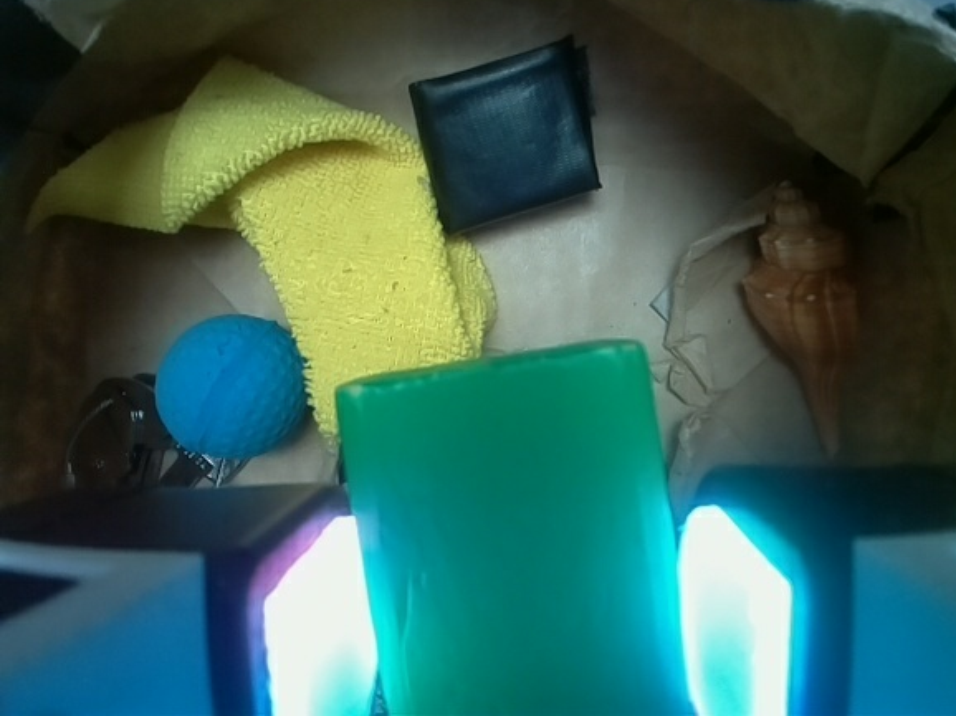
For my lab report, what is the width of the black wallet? about 4.8 centimeters
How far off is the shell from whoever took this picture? about 14.7 centimeters
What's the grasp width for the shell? about 2.8 centimeters
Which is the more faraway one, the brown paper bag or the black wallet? the black wallet
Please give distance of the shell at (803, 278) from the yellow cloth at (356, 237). about 12.2 centimeters
